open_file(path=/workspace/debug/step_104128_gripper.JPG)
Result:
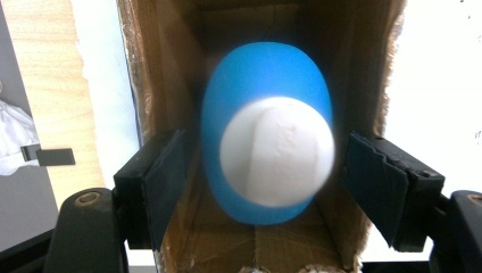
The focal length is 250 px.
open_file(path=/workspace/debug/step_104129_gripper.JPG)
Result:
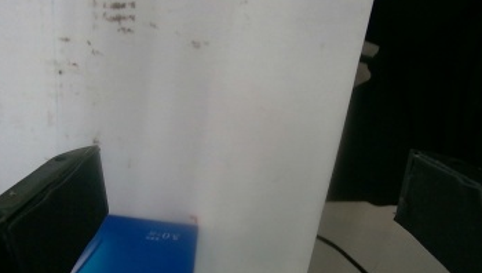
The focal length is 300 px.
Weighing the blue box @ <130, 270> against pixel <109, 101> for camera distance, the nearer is the blue box @ <130, 270>.
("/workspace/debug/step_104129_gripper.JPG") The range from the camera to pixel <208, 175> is three hundred twenty-five millimetres.
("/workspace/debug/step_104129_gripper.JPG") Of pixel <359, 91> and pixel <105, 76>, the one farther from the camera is pixel <359, 91>.
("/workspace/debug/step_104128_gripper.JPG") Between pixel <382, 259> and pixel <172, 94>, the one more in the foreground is pixel <172, 94>.
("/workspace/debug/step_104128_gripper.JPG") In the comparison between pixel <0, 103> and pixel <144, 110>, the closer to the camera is pixel <144, 110>.
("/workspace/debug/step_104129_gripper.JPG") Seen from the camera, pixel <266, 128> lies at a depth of three hundred seventeen millimetres.
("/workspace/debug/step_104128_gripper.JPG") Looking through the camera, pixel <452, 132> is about two hundred sixty-two millimetres away.
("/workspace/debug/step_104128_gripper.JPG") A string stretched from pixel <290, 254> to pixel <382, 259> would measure two hundred fifty-three millimetres.
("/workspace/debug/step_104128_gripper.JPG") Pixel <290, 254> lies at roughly one hundred twenty-seven millimetres from the camera.
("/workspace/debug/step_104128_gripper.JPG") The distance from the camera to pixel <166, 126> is one hundred twelve millimetres.
